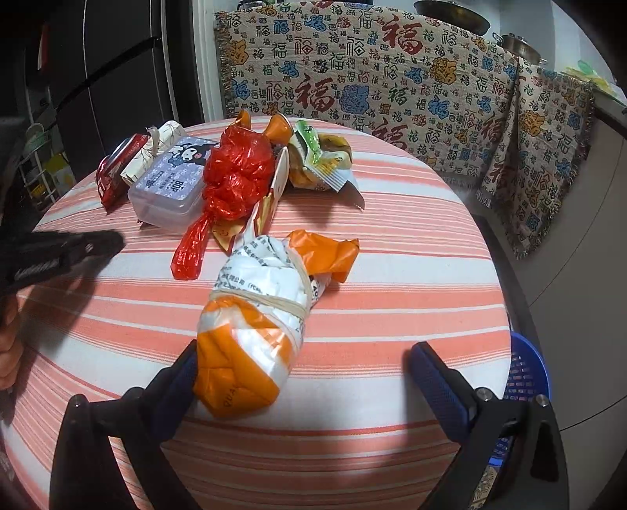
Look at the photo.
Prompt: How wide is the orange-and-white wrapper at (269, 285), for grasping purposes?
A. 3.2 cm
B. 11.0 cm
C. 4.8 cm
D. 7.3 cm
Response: C

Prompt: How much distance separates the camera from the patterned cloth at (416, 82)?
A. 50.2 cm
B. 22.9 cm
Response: A

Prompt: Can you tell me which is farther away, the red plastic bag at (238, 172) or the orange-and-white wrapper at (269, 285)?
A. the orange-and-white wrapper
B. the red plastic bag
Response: B

